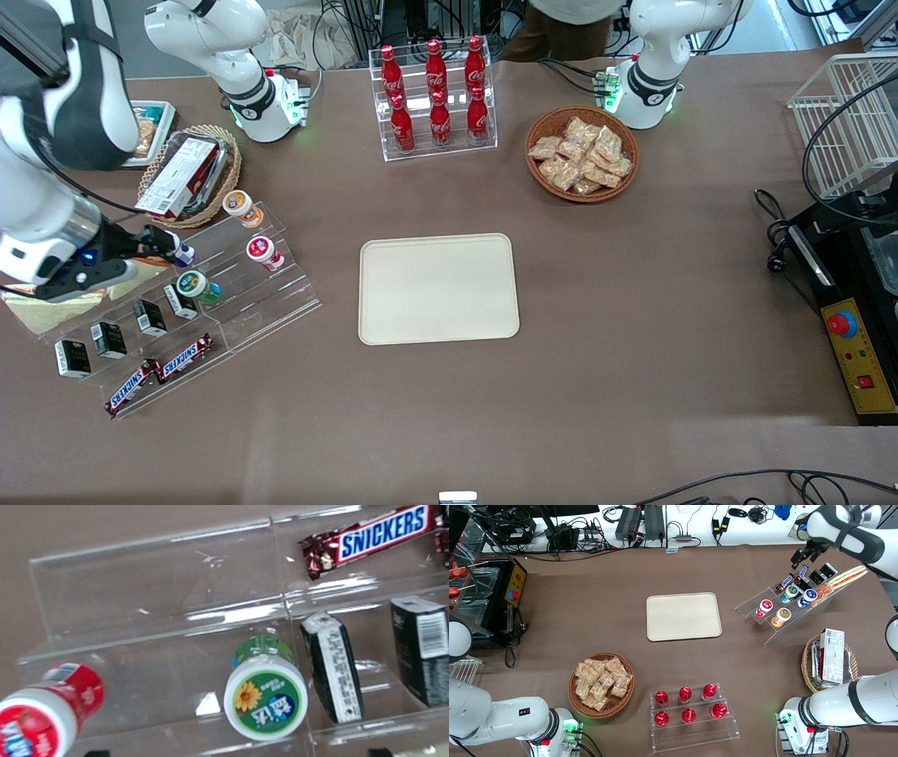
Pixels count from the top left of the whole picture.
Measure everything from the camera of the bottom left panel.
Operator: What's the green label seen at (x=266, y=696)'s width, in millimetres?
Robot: 44 millimetres
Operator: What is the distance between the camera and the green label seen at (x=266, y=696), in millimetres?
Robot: 285 millimetres
